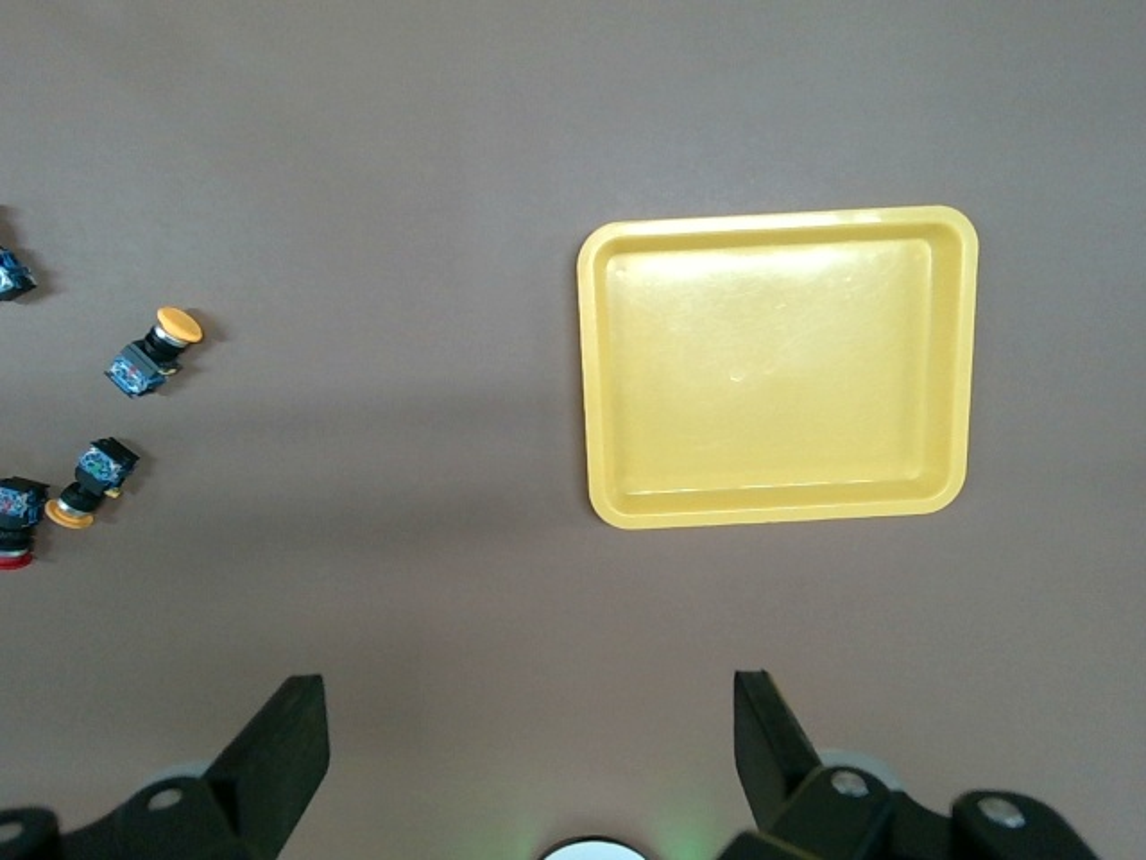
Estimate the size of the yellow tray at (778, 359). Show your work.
True span ≈ 33.4 cm
Edges: (585, 378), (971, 357)
Span in the image = √((971 - 585)² + (378 - 357)²) = 387 px
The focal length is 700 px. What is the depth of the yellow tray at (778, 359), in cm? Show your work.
Distance = focal length · true span / span in the image = 700 · 33.4 / 387 = 60.4 cm
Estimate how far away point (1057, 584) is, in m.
0.656
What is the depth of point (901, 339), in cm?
61.4
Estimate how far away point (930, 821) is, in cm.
10.3
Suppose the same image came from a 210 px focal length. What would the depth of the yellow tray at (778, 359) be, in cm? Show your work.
Distance = focal length · true span / span in the image = 210 · 33.4 / 387 = 18.1 cm
